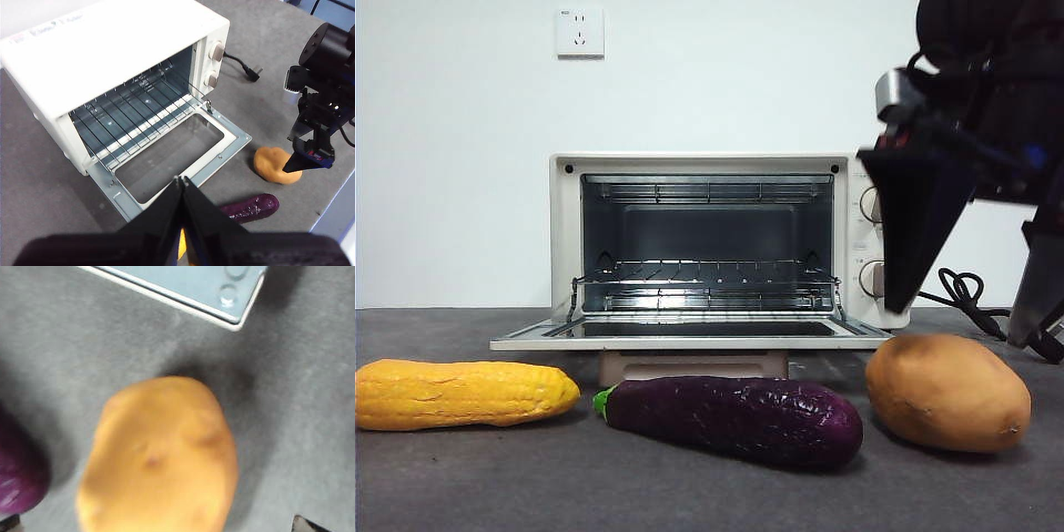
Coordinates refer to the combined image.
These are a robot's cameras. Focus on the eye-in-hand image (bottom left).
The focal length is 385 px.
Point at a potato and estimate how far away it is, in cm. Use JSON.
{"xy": [159, 484], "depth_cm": 13.9}
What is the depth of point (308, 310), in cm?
17.0
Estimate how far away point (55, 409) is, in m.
0.205
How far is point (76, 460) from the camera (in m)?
0.207
